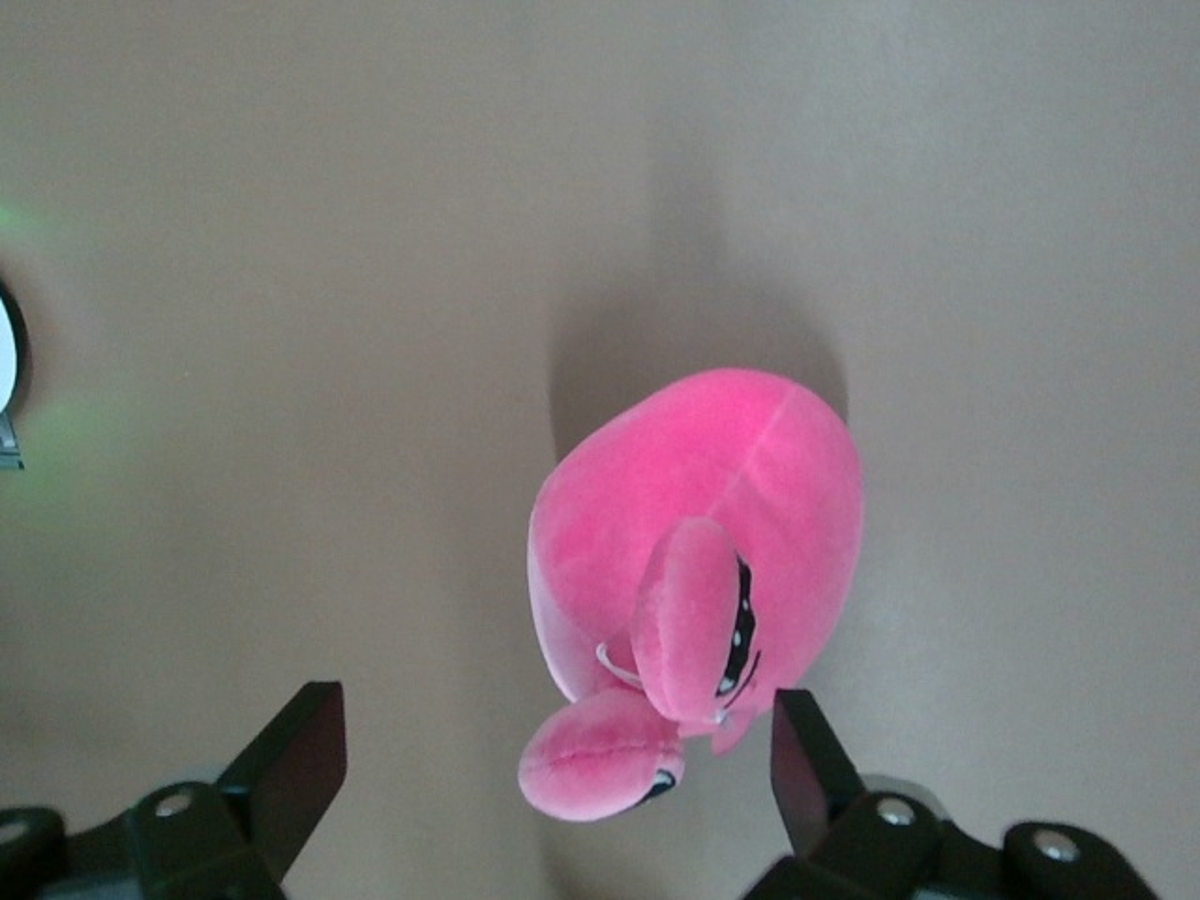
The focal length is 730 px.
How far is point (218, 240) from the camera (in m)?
0.438
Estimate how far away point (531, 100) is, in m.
0.364
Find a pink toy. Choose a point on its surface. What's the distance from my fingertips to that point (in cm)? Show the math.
Where the fingertips would meet: at (559, 732), depth ≈ 16.4 cm
Pink toy: at (698, 529), depth ≈ 22.3 cm
Ahead = object depth − fingertip depth = 22.3 − 16.4 = 5.9 cm
Right of the fingertips ≈ 3.9 cm
Down from the fingertips ≈ -4.0 cm
Distance = √(ahead² + right² + down²) = √(5.9² + 3.9² + (-4.0)²) = 8.1 cm
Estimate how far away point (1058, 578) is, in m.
0.362
